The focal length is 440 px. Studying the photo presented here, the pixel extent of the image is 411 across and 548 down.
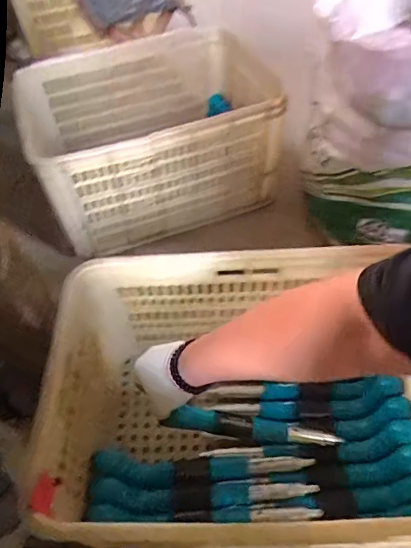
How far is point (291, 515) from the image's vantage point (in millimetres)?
633

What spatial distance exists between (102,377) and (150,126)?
0.768 meters

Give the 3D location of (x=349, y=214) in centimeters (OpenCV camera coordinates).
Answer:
(27.7, -11.3, 84.0)

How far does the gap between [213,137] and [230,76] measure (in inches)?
14.14

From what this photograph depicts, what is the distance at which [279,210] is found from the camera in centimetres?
115.7

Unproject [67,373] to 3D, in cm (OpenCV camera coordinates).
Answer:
(-19.1, 13.7, 60.7)

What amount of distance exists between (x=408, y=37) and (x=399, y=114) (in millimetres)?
91

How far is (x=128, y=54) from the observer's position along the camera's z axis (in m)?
1.076

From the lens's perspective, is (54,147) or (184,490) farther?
(54,147)

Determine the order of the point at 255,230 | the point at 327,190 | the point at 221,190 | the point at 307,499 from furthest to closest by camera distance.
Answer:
the point at 255,230, the point at 221,190, the point at 327,190, the point at 307,499

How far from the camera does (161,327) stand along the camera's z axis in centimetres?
79.1

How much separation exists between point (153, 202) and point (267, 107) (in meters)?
0.304

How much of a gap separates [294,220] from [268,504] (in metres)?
0.676

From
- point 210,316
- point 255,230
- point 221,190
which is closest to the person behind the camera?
point 210,316

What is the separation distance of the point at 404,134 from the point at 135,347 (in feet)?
1.904

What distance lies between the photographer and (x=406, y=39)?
0.499m

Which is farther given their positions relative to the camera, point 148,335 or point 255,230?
point 255,230

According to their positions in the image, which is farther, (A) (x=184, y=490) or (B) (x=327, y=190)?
(B) (x=327, y=190)

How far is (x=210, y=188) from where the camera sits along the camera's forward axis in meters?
0.977

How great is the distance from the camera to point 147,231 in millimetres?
1001

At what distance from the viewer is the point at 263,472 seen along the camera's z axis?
67.7cm

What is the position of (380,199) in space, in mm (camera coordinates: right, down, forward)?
(307, -130, 768)

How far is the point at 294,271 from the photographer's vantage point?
2.202 ft
